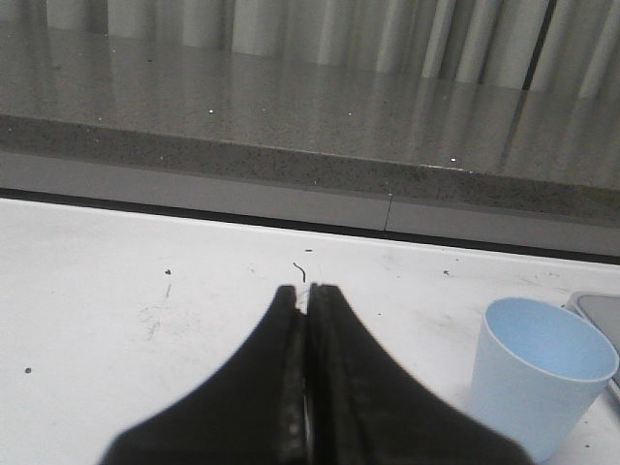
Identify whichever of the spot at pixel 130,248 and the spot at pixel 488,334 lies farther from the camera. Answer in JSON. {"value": "spot at pixel 130,248"}
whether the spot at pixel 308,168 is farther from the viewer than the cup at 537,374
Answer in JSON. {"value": true}
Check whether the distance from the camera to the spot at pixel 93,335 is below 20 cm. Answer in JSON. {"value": false}
